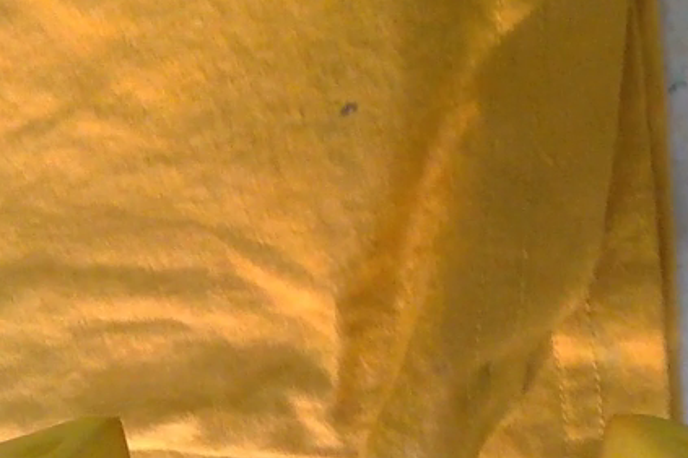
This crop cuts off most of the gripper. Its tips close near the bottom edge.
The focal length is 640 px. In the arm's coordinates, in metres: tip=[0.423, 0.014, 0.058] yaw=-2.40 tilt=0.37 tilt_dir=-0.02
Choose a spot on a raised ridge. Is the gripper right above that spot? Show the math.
Raised ridge: at (482, 304)
Where the gripper would land: (409, 352)
Error right in the picture ≈ 0.014 m
Error up in the picture ≈ 0.011 m
Picture right, in the arm's axes = (cos(yaw), sin(yaw)) = (cos(-2.40), sin(-2.40)) = (-0.737, -0.675)
Picture up, in the arm's axes = (-sin(yaw), cos(yaw)) = (0.675, -0.737)
Move = error right * picture right + error up * picture up = 0.014 * (-0.737, -0.675) + 0.011 * (0.675, -0.737) = (-0.003, -0.018) m
Target = tip + move = (0.423, 0.014) + (-0.003, -0.018) = (0.420, -0.004) m
Length of the move = sqrt((-0.003)^2 + (-0.018)^2) = 0.018 m
Lined up (within 0.02 m)? 0.018 < 0.02, so yes
